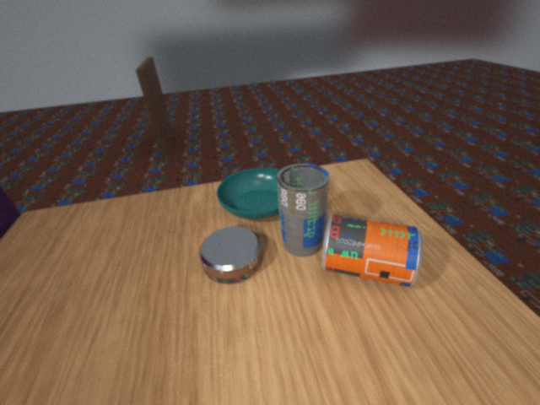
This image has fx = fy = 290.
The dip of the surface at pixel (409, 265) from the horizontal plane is 63°.
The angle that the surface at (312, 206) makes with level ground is 89°.
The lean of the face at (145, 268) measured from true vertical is 90°.
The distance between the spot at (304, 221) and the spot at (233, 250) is 10.3 cm.
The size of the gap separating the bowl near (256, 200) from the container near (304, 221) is 2.0 cm.
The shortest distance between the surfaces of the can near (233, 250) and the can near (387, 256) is 8.4 cm.
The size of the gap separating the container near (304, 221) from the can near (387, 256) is 0.6 cm.
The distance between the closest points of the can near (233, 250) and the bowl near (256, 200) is 2.8 cm.
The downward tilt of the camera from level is 35°.
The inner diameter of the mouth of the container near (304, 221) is 5.9 cm.
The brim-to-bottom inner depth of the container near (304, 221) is 11.1 cm.
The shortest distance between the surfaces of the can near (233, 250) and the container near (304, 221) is 3.4 cm.
